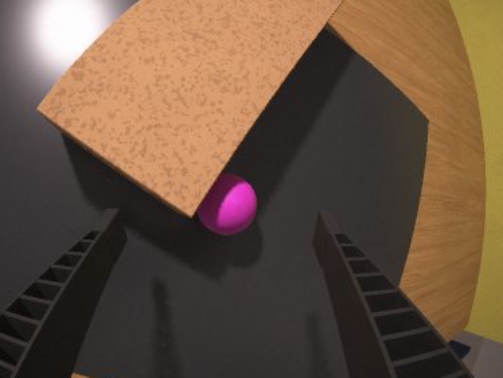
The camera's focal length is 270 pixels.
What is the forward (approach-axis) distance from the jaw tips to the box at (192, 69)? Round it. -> 5 centimetres.
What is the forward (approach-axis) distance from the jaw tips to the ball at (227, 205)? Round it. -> 3 centimetres.
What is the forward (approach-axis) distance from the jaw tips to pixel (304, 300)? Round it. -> 4 centimetres.
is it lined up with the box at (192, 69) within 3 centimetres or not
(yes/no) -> No
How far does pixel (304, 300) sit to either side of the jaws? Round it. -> Best guess: 7 centimetres right.
